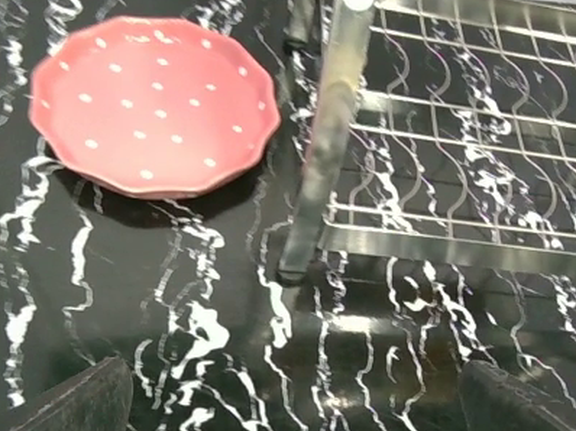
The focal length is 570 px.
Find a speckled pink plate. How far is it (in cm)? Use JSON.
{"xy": [155, 107], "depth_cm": 47.2}
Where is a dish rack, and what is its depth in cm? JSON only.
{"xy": [515, 136], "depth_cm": 54.7}
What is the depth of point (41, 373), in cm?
36.6
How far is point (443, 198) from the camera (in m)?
0.495
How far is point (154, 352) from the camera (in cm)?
38.6
